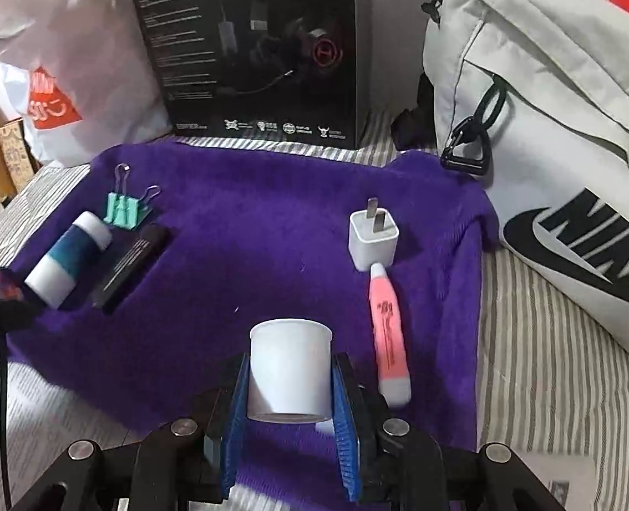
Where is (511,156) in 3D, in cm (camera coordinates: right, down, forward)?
(11.8, -6.0, 17.3)

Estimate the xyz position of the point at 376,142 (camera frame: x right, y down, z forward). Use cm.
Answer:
(6.3, -11.4, 32.6)

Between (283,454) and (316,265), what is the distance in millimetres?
119

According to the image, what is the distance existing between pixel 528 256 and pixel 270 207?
193 mm

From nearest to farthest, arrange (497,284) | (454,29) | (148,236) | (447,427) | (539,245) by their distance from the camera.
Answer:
(447,427), (454,29), (539,245), (497,284), (148,236)

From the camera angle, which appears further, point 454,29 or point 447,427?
point 454,29

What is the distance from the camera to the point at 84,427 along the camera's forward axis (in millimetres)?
156

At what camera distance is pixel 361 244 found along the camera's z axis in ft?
0.665

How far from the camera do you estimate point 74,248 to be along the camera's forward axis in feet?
0.678

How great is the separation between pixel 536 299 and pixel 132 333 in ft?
0.903

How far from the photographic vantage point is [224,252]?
0.766 ft

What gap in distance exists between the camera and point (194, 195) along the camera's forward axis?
0.901 feet

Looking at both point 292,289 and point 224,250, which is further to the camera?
point 224,250

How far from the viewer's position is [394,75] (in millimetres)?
328

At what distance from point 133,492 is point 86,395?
15.9 centimetres

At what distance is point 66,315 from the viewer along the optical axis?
7.98 inches

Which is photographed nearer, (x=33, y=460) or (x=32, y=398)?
(x=33, y=460)

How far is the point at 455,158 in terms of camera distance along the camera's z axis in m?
0.191

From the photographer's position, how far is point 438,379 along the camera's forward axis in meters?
0.157

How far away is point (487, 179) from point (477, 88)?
5.9cm

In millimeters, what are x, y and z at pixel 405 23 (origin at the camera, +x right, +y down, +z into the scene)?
(95, -235, 277)

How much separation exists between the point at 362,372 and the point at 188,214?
7.15 inches

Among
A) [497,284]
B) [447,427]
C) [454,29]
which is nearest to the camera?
[447,427]
